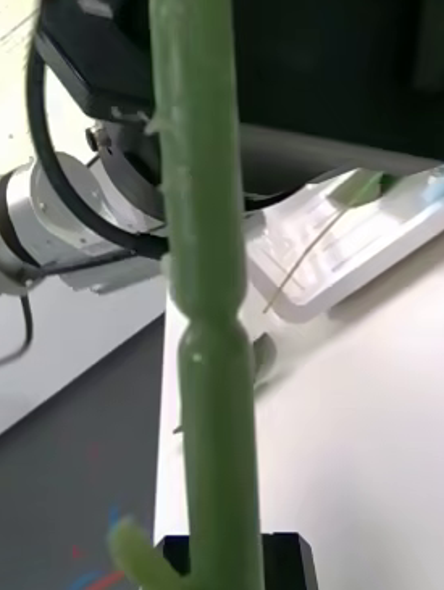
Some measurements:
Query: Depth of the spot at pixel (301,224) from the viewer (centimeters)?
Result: Its depth is about 77.3 cm.
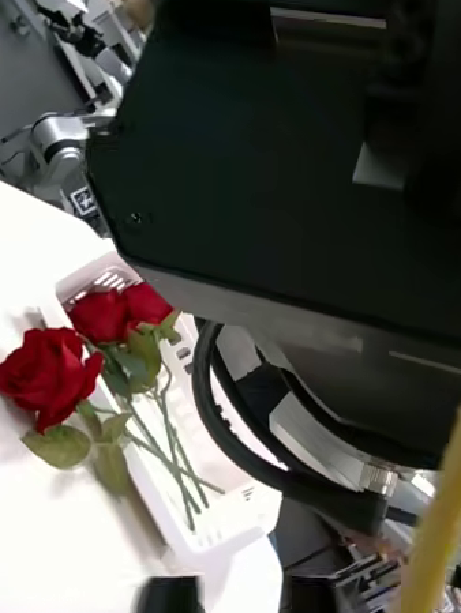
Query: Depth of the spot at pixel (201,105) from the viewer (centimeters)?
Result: Its depth is about 8.4 cm.
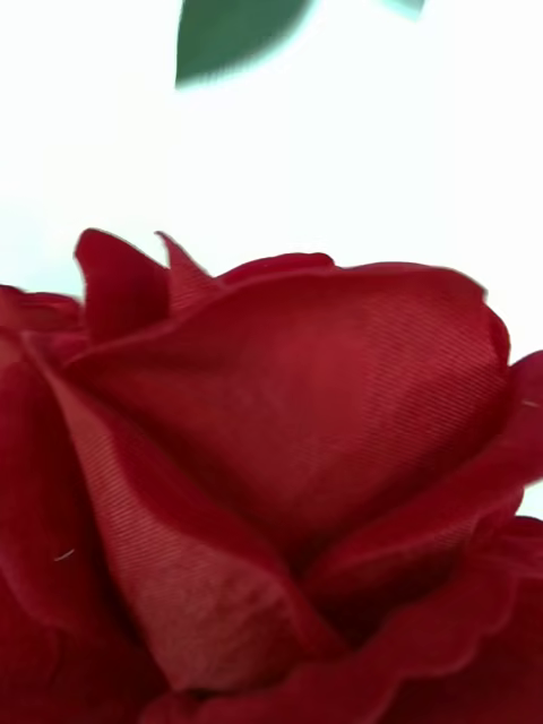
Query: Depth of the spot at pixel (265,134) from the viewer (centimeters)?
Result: Its depth is about 17.8 cm.
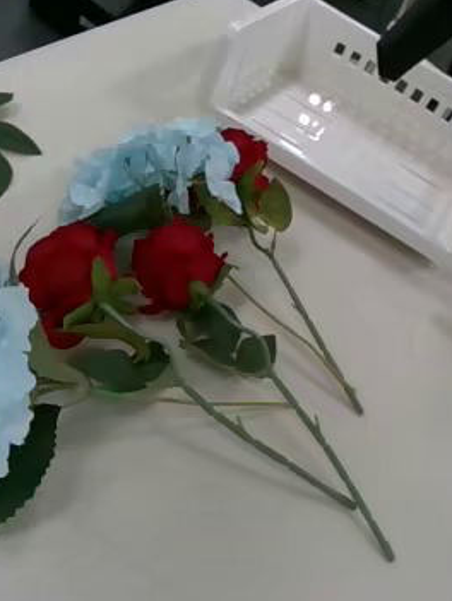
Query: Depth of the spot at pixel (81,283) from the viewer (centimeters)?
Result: Its depth is about 49.1 cm.
